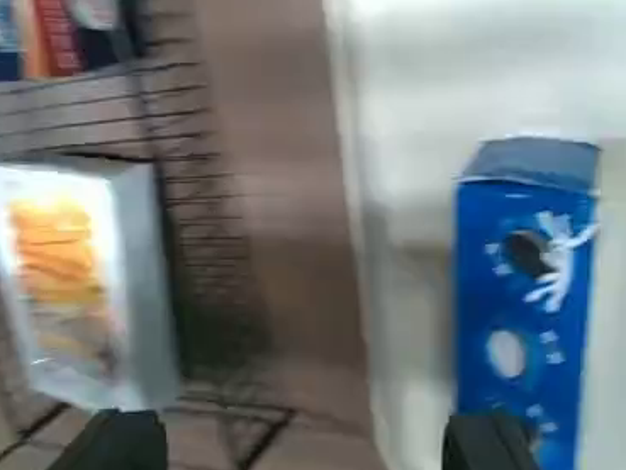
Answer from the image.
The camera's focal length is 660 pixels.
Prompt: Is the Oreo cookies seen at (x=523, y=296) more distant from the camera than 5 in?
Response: yes

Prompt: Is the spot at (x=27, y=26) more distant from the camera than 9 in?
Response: yes

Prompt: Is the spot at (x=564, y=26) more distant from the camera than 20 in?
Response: no

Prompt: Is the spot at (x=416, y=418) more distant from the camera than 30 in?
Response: no

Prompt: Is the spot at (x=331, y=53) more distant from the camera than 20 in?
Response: no

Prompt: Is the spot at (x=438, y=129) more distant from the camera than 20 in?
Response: no

